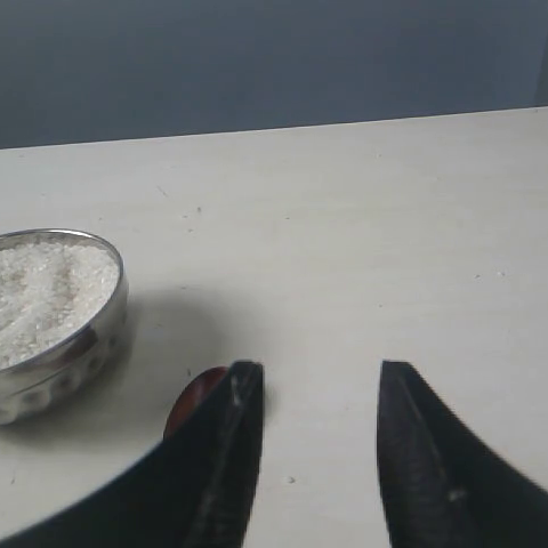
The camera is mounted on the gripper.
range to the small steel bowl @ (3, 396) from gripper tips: 23.1cm.
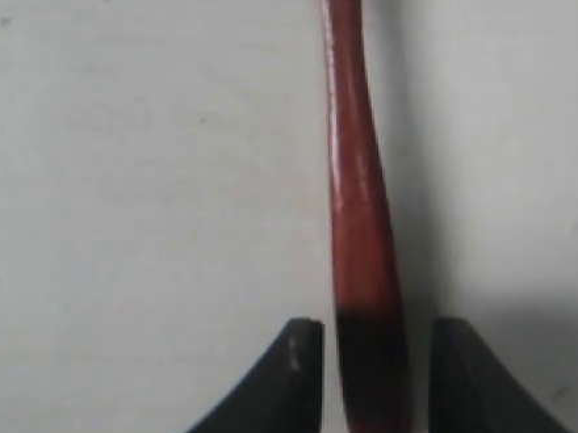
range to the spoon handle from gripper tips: 1.3cm.
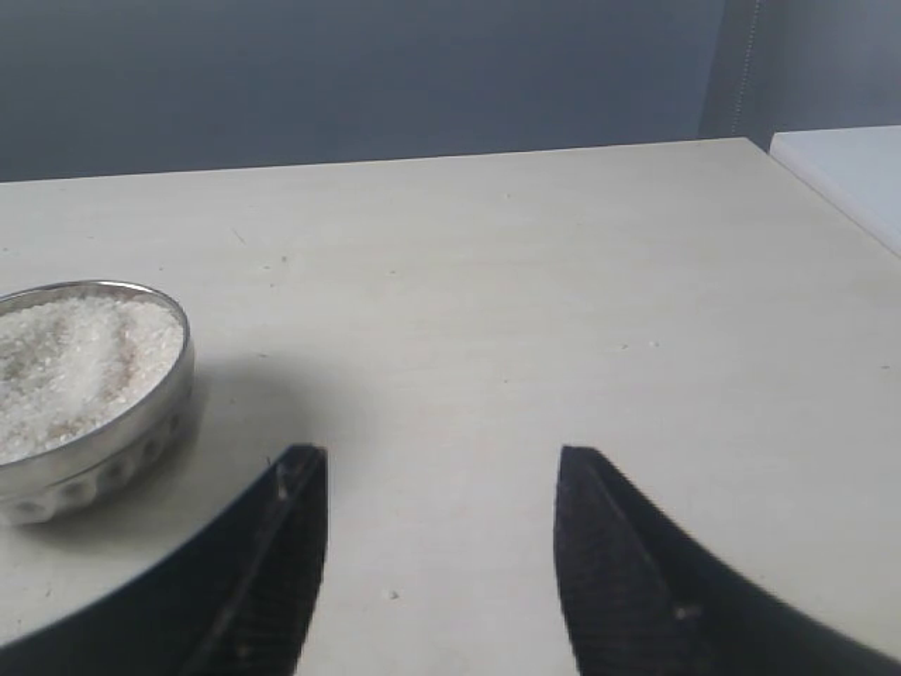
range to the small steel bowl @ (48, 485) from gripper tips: 23.0cm.
